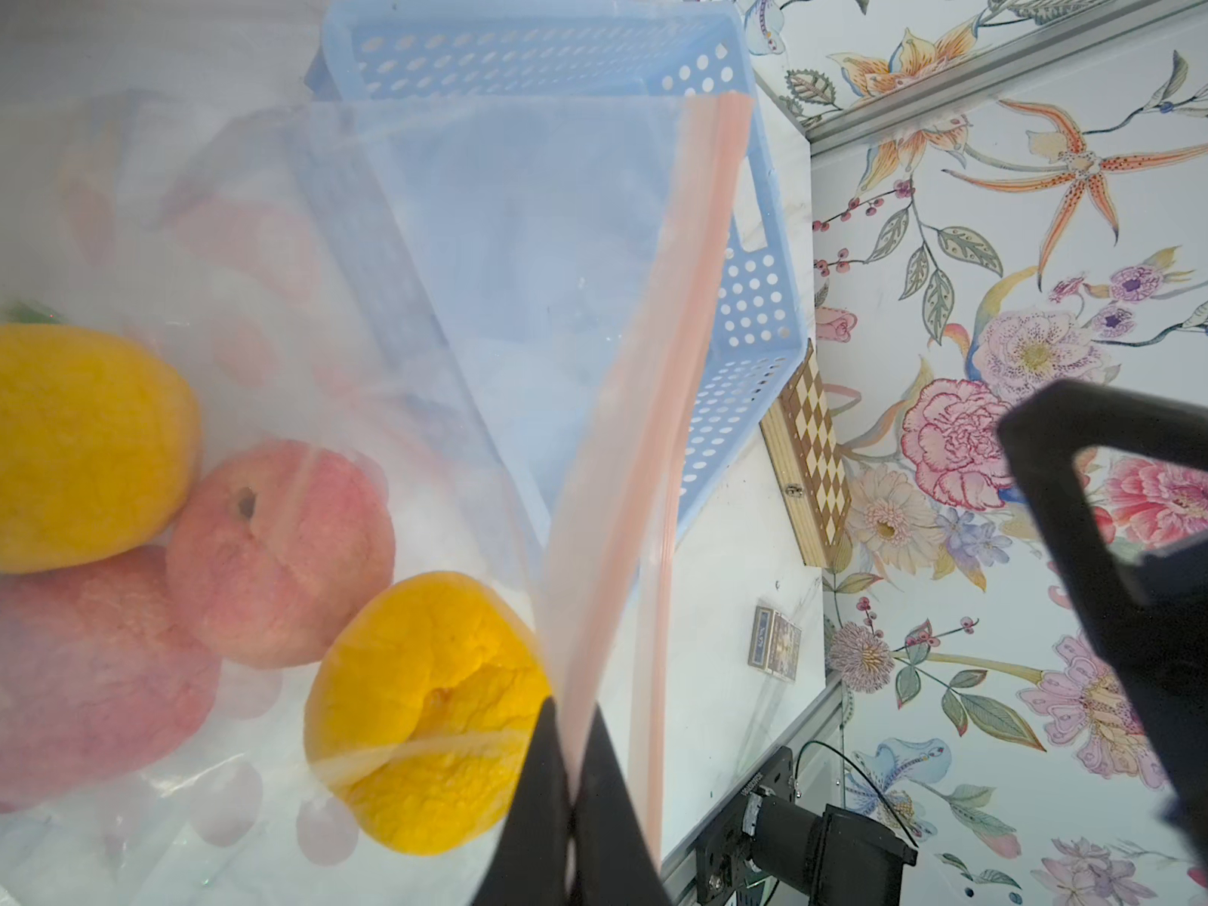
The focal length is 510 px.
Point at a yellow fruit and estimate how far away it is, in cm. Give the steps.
Pixel: (35, 426)
Opposite edges: (29, 324), (45, 569)
Size in the image = √((45 - 29)² + (569 - 324)²) = 246 px
True size ≈ 5.4 cm
Depth = focal length × true size / size in the image = 510 × 5.4 / 246 = 11.2 cm
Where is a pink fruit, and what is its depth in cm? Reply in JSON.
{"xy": [281, 549], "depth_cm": 13.6}
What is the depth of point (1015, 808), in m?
0.612
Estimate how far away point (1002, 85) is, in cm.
61.4
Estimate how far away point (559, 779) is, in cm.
7.3
